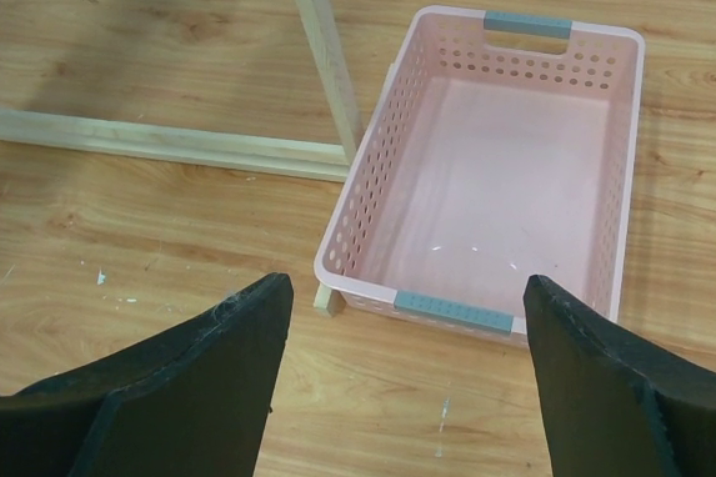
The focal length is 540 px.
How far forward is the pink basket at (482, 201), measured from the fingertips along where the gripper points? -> About 24.7 centimetres along the axis.
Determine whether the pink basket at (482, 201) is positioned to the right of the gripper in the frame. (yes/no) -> yes
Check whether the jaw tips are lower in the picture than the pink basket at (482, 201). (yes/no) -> Yes.
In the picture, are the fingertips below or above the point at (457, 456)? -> The fingertips appear above the point at (457, 456) in the picture.
